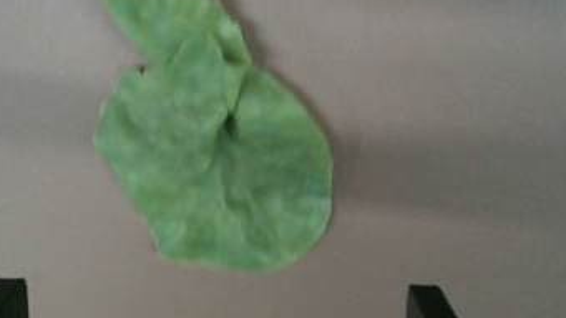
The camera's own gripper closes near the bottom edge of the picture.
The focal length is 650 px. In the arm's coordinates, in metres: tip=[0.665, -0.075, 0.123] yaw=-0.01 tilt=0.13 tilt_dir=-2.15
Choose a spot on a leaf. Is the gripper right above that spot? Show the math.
Leaf: at (211, 148)
Going straight down, the gripper lands at: (254, 160)
Gap right in the picture ≈ -0.019 m
Gap up in the picture ≈ 0.006 m
Picture right, in the arm's axes = (cos(yaw), sin(yaw)) = (cos(-0.01), sin(-0.01)) = (1.000, -0.010)
Picture up, in the arm's axes = (-sin(yaw), cos(yaw)) = (0.010, 1.000)
Move = gap right · picture right + gap up · picture up = -0.019 · (1.000, -0.010) + 0.006 · (0.010, 1.000) = (-0.019, 0.006) m
Target = tip + move = (0.665, -0.075) + (-0.019, 0.006) = (0.646, -0.069) m
Distance to move = √((-0.019)² + 0.006²) = 0.01992 m
Lined up (within 0.02 m)? 0.01992 < 0.02, so yes
